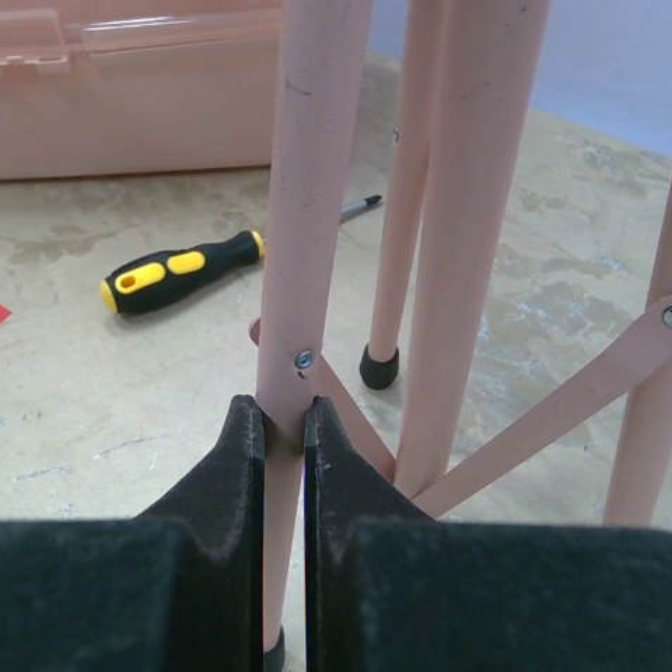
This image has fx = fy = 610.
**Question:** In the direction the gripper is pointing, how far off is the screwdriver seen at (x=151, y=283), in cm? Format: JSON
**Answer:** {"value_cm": 16.5}

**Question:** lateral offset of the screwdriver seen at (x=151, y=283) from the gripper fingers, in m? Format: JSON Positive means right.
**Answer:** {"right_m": -0.079}

